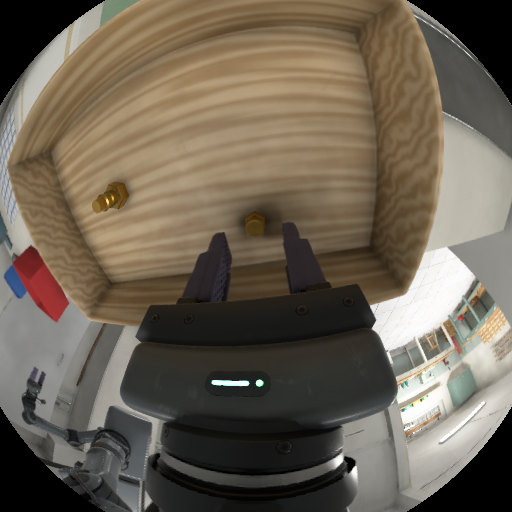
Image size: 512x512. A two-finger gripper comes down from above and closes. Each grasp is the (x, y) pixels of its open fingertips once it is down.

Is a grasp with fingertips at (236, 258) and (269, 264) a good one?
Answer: No

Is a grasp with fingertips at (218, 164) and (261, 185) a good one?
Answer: No

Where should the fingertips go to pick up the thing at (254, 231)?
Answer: [[235, 220], [274, 222]]

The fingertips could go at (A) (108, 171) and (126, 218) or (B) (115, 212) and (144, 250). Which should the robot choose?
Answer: A

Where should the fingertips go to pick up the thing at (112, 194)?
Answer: [[103, 173], [129, 215]]

